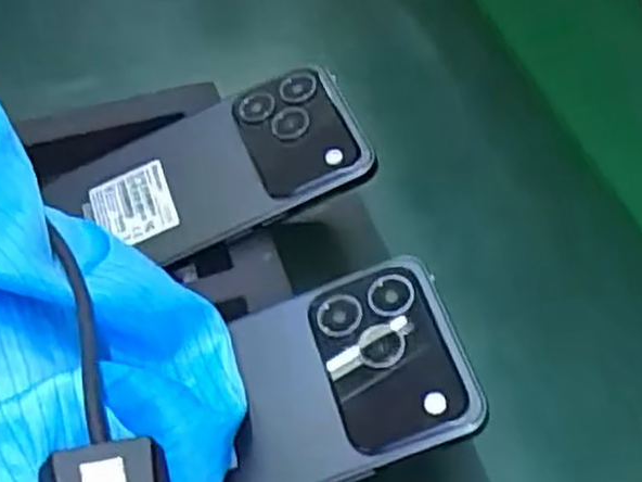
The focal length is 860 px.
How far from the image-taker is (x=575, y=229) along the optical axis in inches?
15.19

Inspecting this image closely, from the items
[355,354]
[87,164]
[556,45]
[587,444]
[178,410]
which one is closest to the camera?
[178,410]

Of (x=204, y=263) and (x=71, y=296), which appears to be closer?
(x=71, y=296)

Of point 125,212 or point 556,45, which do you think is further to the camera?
point 556,45

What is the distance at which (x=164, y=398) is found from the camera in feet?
0.906

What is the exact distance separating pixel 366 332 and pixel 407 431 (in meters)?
0.041

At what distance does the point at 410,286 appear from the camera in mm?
322

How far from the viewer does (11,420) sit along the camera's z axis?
250mm

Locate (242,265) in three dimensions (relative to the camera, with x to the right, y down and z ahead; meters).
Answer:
(-0.033, 0.010, 0.361)

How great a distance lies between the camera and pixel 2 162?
30.1cm

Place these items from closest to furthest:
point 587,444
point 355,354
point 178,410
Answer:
point 178,410 → point 355,354 → point 587,444

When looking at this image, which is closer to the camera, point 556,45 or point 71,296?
point 71,296

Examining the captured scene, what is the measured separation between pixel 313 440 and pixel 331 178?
4.47 inches

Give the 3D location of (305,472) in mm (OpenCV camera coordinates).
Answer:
(-5, 78, 289)

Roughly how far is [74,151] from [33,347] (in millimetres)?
136

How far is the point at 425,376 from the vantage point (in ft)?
0.975

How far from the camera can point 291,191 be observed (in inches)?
14.03

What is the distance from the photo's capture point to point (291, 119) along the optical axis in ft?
1.238

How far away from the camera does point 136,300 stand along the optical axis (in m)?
0.306

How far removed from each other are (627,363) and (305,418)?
15.0 centimetres

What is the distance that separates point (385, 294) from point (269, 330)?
46mm

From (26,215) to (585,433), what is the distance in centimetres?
23.3

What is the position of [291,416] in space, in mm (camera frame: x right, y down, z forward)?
(-10, 62, 302)
